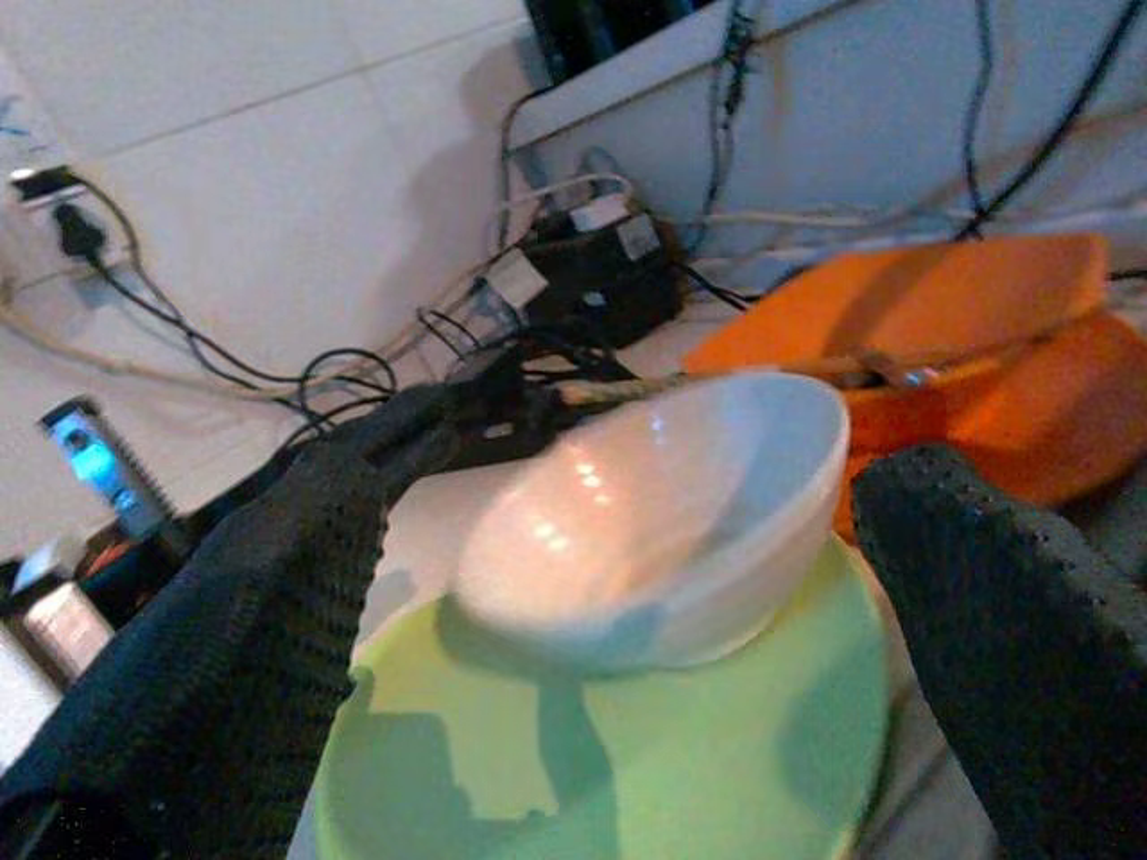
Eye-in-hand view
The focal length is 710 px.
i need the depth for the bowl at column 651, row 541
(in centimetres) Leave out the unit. 30.7
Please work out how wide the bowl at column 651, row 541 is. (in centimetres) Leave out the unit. 14.4
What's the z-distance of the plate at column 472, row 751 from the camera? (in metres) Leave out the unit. 0.276
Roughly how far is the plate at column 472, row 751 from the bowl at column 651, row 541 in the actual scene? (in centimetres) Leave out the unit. 11.0
